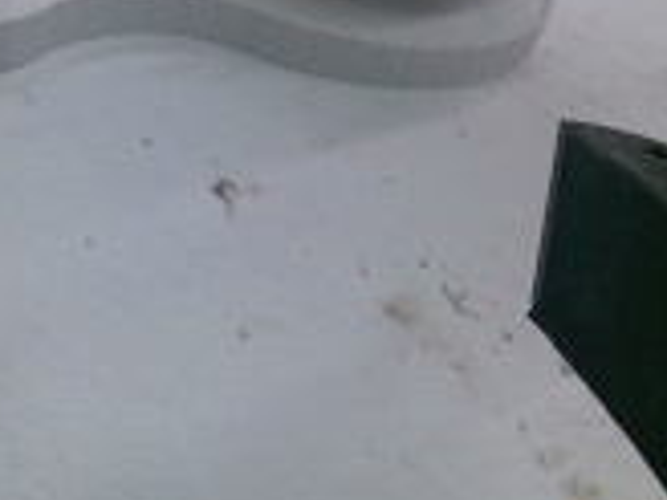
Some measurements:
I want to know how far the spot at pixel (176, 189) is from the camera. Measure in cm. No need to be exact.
Along the camera's viewing axis, the spot at pixel (176, 189) is 22 cm out.
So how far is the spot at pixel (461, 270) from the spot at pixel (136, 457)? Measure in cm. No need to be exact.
distance from the spot at pixel (461, 270) to the spot at pixel (136, 457) is roughly 10 cm
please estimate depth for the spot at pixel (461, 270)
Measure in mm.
The spot at pixel (461, 270) is at a depth of 228 mm.
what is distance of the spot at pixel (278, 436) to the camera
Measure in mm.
The z-distance from the camera to the spot at pixel (278, 436) is 176 mm.
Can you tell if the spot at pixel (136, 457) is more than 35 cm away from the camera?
No
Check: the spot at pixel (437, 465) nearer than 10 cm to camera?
No
